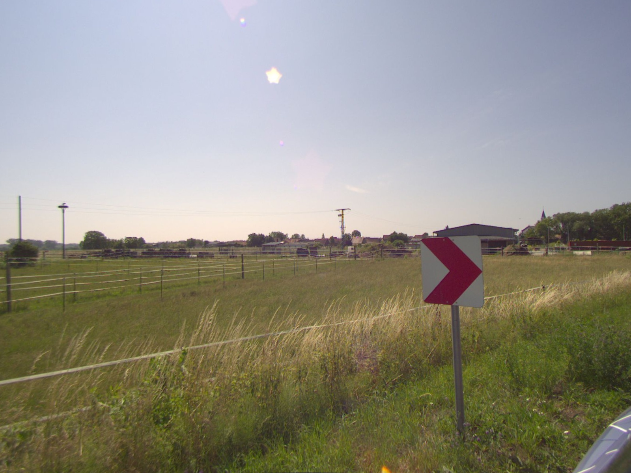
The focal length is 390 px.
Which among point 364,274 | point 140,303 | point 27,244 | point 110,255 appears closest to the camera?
point 140,303

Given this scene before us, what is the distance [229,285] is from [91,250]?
6311cm

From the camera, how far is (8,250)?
5365 cm

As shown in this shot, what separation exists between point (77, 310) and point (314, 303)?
35.0 ft

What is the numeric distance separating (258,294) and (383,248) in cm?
5285

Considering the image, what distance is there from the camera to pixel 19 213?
55751mm

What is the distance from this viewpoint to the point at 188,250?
78.5 m

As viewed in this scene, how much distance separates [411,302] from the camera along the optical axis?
1501cm

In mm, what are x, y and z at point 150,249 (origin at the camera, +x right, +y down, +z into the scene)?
(-33059, 2529, 77970)

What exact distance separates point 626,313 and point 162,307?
17.3m

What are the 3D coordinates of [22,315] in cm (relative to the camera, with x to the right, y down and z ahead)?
(-1288, 333, 1698)

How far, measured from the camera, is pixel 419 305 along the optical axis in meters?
14.9

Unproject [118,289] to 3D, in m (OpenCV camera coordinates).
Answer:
(-13.08, 3.36, 25.72)

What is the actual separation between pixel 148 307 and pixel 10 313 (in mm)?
6079

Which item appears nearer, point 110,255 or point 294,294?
point 294,294

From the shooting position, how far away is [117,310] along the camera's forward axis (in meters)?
16.5

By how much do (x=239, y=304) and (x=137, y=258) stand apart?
56.9m

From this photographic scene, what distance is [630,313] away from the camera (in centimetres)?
774

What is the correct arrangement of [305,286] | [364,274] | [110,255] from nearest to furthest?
1. [305,286]
2. [364,274]
3. [110,255]

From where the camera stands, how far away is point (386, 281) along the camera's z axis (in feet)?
85.7

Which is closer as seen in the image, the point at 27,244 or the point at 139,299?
the point at 139,299

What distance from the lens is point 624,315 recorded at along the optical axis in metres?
7.52

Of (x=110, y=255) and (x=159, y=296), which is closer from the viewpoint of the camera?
(x=159, y=296)
